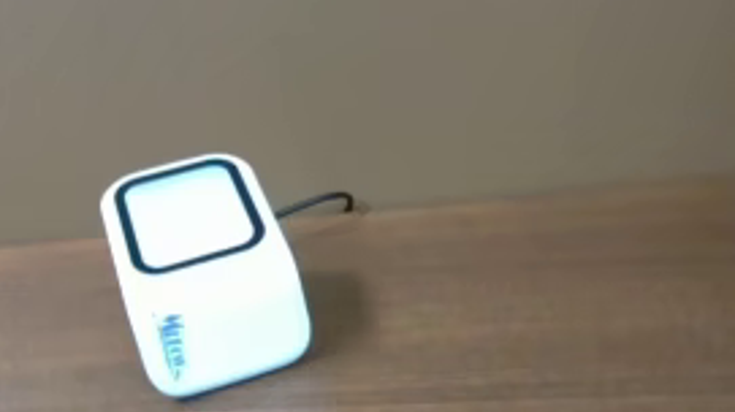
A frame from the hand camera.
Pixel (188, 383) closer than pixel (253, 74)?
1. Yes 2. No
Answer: 1. Yes
